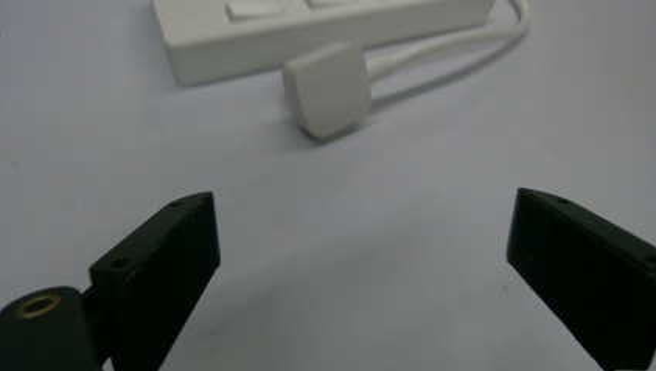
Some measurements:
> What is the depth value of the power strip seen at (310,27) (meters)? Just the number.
0.182
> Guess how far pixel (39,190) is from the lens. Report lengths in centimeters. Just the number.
13.8
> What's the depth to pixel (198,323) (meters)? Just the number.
0.116
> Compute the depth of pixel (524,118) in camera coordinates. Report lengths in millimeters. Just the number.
188
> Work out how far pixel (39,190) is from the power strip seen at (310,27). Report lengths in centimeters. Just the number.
14.7
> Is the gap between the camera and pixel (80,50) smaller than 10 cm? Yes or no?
No
